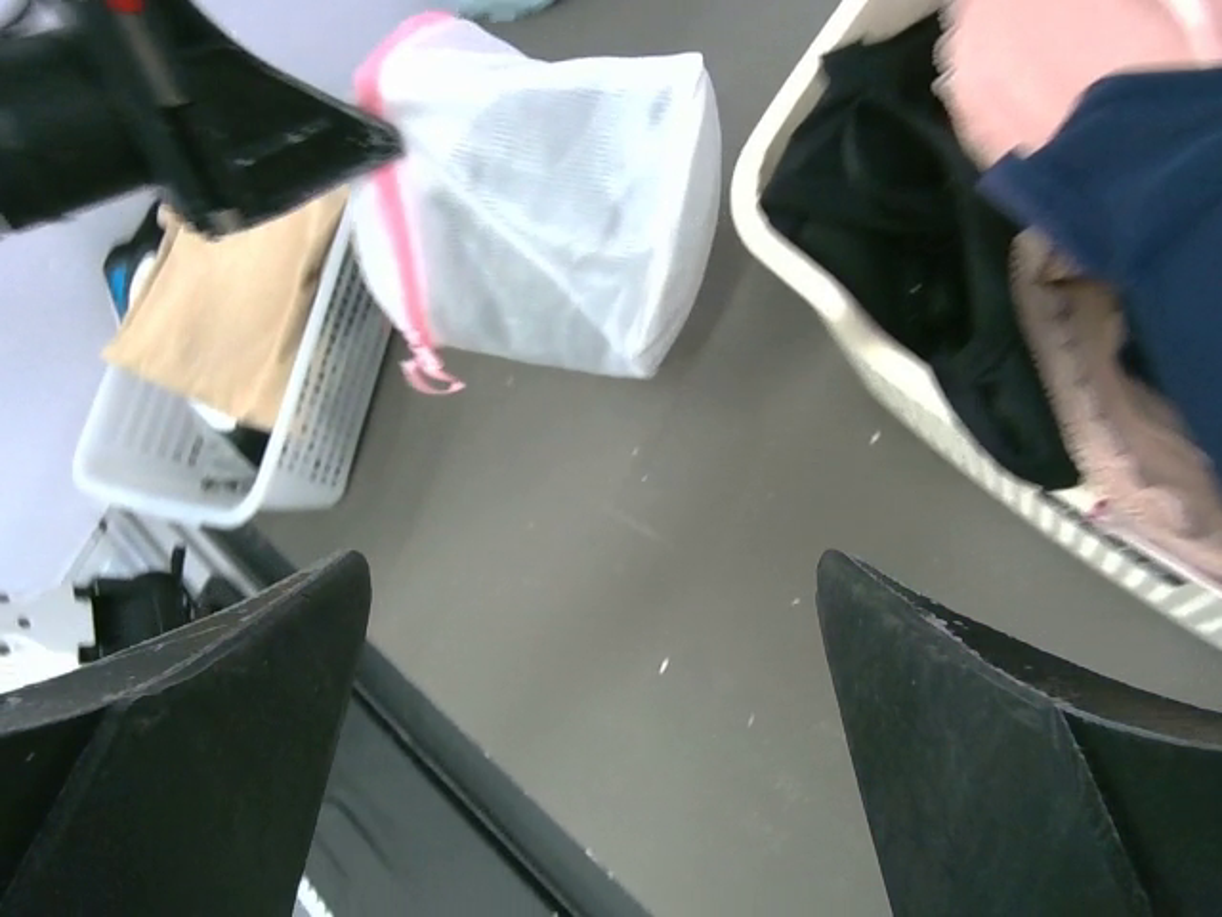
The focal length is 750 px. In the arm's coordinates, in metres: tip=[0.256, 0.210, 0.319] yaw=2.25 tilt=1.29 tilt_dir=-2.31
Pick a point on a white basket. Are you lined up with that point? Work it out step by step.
White basket: at (892, 373)
Spot straight below the gripper: (848, 691)
Offset right in the image ≈ 0.054 m
Offset up in the image ≈ 0.102 m
Image right, in the arm's axes = (cos(yaw), sin(yaw)) = (cos(2.25), sin(2.25)) = (-0.628, 0.778)
Image up, in the arm's axes = (-sin(yaw), cos(yaw)) = (-0.778, -0.628)
Move = offset right × image right + offset up × image up = 0.054 × (-0.628, 0.778) + 0.102 × (-0.778, -0.628) = (-0.113, -0.022) m
Goal = tip + move = (0.256, 0.210) + (-0.113, -0.022) = (0.143, 0.188) m
Distance to move = √((-0.113)² + (-0.022)²) = 0.115 m
Lined up (within 0.02 m)? 0.115 ≥ 0.02, so no
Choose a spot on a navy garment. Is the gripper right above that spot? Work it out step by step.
Navy garment: at (1121, 190)
Spot straight below the gripper: (848, 691)
Offset right in the image ≈ 0.116 m
Offset up in the image ≈ 0.091 m
Image right, in the arm's axes = (cos(yaw), sin(yaw)) = (cos(2.25), sin(2.25)) = (-0.628, 0.778)
Image up, in the arm's axes = (-sin(yaw), cos(yaw)) = (-0.778, -0.628)
Move = offset right × image right + offset up × image up = 0.116 × (-0.628, 0.778) + 0.091 × (-0.778, -0.628) = (-0.144, 0.033) m
Goal = tip + move = (0.256, 0.210) + (-0.144, 0.033) = (0.112, 0.243) m
Distance to move = √((-0.144)² + 0.033²) = 0.148 m
Lined up (within 0.02 m)? 0.148 ≥ 0.02, so no
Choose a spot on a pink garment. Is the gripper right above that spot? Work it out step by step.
Pink garment: at (1131, 447)
Spot straight below the gripper: (848, 691)
Offset right in the image ≈ 0.118 m
Offset up in the image ≈ 0.050 m
Image right, in the arm's axes = (cos(yaw), sin(yaw)) = (cos(2.25), sin(2.25)) = (-0.628, 0.778)
Image up, in the arm's axes = (-sin(yaw), cos(yaw)) = (-0.778, -0.628)
Move = offset right × image right + offset up × image up = 0.118 × (-0.628, 0.778) + 0.050 × (-0.778, -0.628) = (-0.113, 0.060) m
Goal = tip + move = (0.256, 0.210) + (-0.113, 0.060) = (0.143, 0.270) m
Distance to move = √((-0.113)² + 0.060²) = 0.128 m
Lined up (within 0.02 m)? 0.128 ≥ 0.02, so no
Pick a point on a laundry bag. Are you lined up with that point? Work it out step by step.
Laundry bag: at (541, 224)
Spot straight below the gripper: (848, 691)
Offset right in the image ≈ -0.084 m
Offset up in the image ≈ 0.194 m
Image right, in the arm's axes = (cos(yaw), sin(yaw)) = (cos(2.25), sin(2.25)) = (-0.628, 0.778)
Image up, in the arm's axes = (-sin(yaw), cos(yaw)) = (-0.778, -0.628)
Move = offset right × image right + offset up × image up = -0.084 × (-0.628, 0.778) + 0.194 × (-0.778, -0.628) = (-0.098, -0.187) m
Goal = tip + move = (0.256, 0.210) + (-0.098, -0.187) = (0.158, 0.023) m
Distance to move = √((-0.098)² + (-0.187)²) = 0.211 m
Lined up (within 0.02 m)? 0.211 ≥ 0.02, so no
